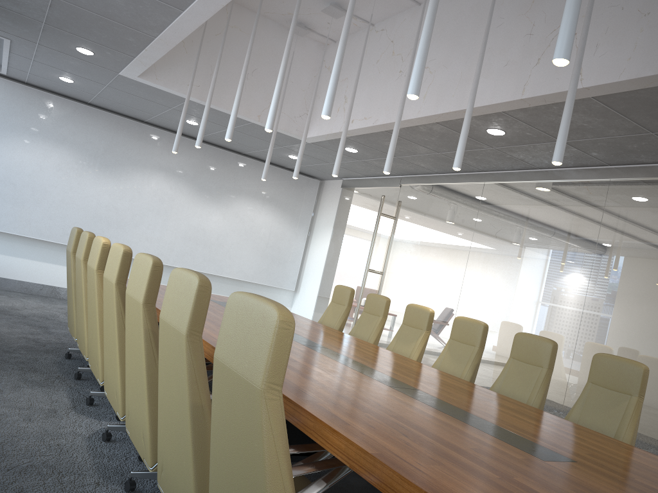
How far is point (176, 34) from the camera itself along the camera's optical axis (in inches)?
222

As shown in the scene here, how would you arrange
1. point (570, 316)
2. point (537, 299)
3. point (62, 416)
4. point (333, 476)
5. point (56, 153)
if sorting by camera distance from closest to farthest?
1. point (333, 476)
2. point (62, 416)
3. point (570, 316)
4. point (537, 299)
5. point (56, 153)

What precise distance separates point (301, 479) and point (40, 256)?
28.5ft

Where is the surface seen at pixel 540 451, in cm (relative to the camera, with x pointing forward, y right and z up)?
(287, 107, -103)

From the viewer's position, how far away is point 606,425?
425cm

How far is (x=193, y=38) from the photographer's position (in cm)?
789

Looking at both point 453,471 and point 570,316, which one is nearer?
point 453,471

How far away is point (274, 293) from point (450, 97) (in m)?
7.24

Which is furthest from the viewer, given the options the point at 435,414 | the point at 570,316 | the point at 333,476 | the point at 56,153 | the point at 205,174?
the point at 205,174

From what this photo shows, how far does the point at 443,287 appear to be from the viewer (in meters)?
8.69

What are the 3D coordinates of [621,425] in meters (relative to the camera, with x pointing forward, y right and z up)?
(4.17, 2.14, -1.31)

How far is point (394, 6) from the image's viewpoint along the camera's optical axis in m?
7.18

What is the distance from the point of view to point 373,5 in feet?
23.9

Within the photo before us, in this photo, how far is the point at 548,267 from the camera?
7188 millimetres

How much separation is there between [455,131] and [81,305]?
449cm

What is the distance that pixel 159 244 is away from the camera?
427 inches

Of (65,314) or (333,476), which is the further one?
(65,314)

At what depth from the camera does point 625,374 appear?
429 cm

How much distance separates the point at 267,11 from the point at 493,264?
15.8 ft

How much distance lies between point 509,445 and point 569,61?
1.84 metres

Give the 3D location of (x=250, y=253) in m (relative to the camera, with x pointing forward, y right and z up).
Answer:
(11.80, -1.63, -0.15)

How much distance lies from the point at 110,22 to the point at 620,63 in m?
4.74

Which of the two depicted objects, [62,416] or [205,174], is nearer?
[62,416]
